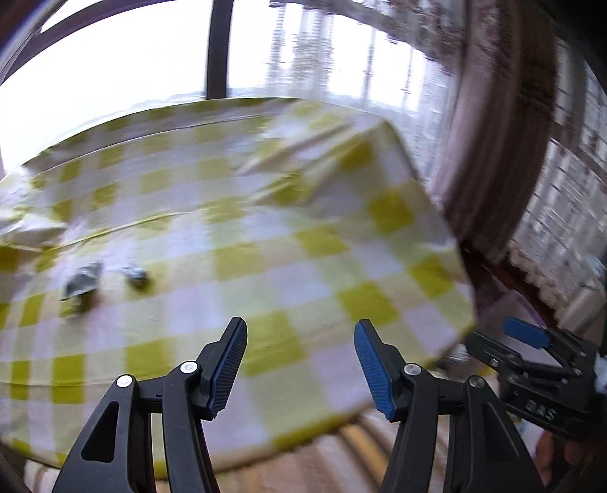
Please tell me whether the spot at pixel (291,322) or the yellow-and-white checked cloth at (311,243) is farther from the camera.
The yellow-and-white checked cloth at (311,243).
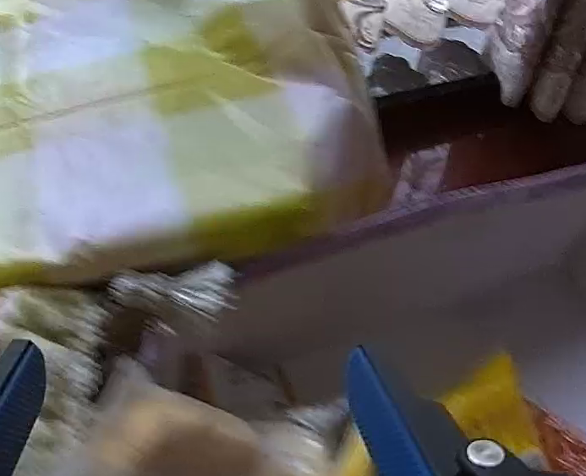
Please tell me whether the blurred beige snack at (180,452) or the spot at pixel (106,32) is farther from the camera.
The spot at pixel (106,32).
